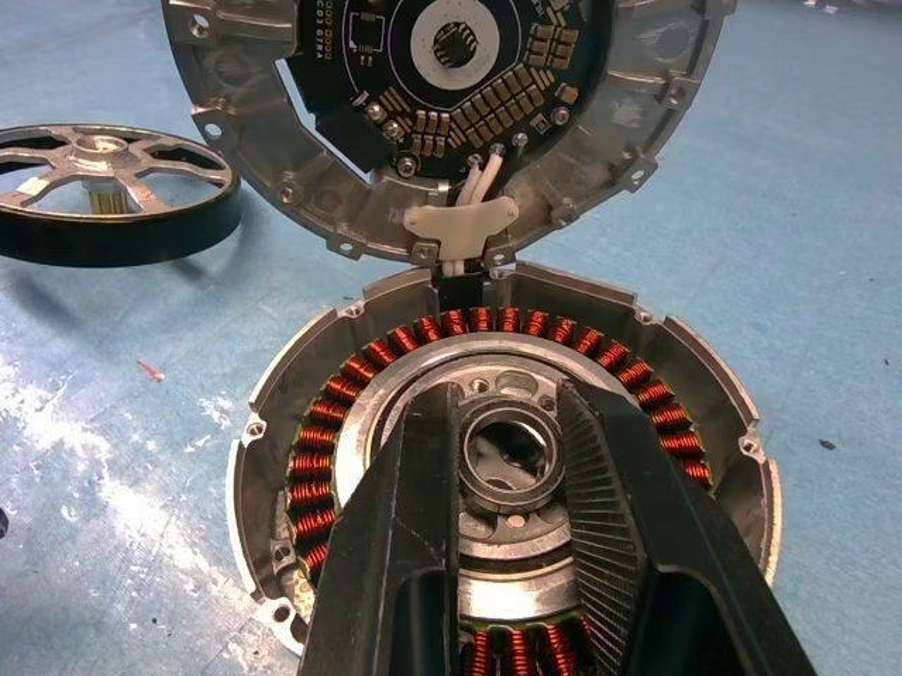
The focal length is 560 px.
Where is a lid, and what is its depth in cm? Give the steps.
Pixel: (484, 120)
Edges: (205, 135), (668, 135)
Size in pixels = 668 - 205 = 463 px
Physical size: about 9.0 cm
Distance = focal length * physical size / size in pixels = 560 * 9.0 / 463 = 10.9 cm
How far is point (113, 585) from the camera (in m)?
0.119
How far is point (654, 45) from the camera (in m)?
0.101
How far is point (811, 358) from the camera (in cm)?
15.0
